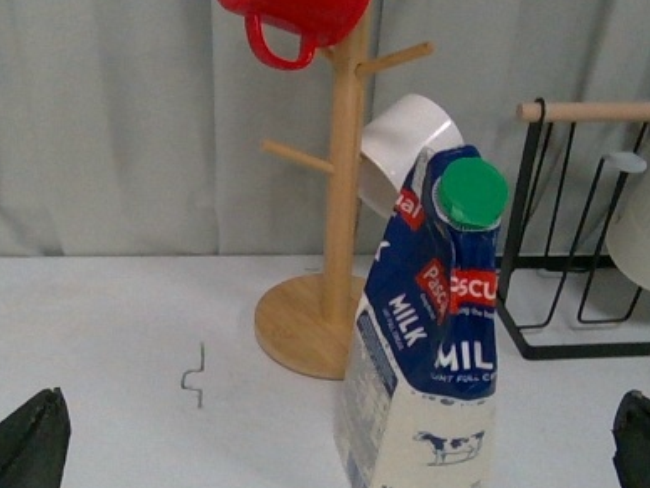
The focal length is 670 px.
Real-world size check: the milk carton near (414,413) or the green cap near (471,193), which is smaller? green cap
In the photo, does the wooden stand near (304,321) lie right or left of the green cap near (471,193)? left
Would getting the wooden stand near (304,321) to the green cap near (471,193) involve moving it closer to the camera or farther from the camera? closer
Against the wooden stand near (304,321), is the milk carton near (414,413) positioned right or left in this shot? right
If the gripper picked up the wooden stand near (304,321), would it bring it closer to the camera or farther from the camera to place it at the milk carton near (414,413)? closer
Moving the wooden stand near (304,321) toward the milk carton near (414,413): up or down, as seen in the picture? down
